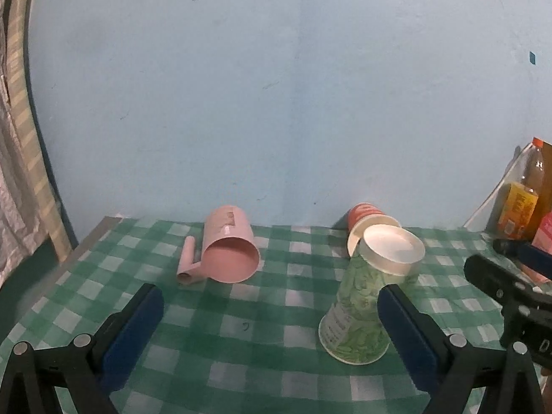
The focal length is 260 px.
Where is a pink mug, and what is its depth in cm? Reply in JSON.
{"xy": [229, 252], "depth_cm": 36.1}
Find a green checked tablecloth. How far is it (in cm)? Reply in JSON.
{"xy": [254, 351], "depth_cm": 23.9}
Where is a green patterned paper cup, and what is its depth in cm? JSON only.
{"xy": [360, 305], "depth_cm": 20.3}
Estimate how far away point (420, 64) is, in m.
0.34
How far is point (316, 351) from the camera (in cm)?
24.3
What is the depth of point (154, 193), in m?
0.44
